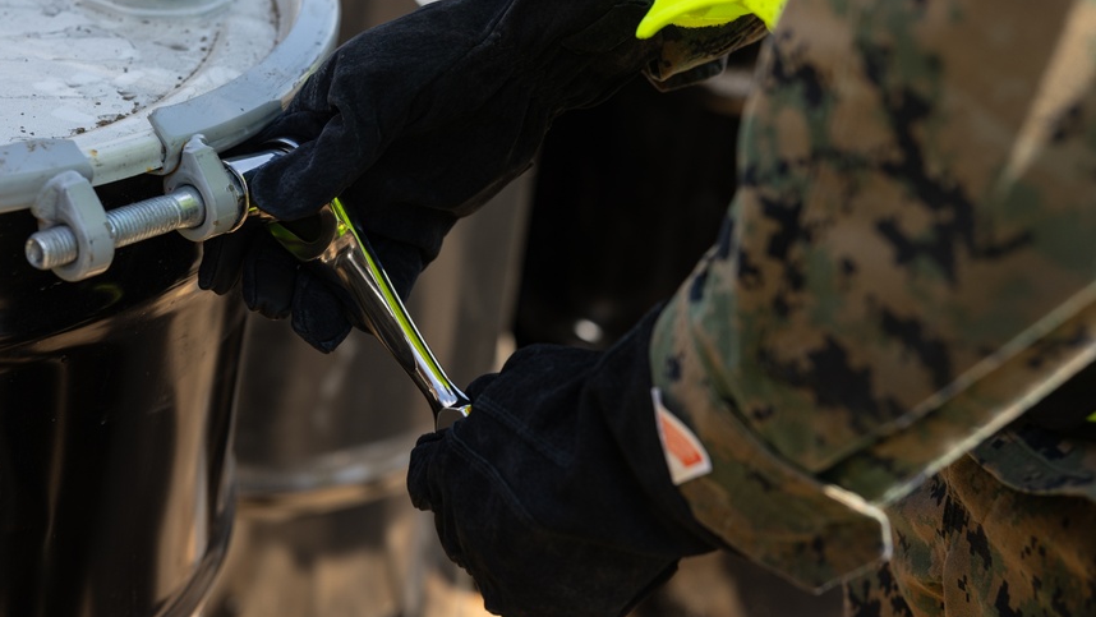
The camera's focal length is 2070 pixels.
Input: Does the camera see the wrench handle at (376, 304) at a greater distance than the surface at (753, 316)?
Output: yes
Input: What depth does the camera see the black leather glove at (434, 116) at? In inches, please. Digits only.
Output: 39.5
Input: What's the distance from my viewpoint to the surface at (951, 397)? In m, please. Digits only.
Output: 0.783
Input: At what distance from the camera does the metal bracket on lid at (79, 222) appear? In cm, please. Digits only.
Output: 84.8
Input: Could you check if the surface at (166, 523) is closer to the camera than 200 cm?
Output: yes
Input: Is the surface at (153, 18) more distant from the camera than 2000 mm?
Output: no
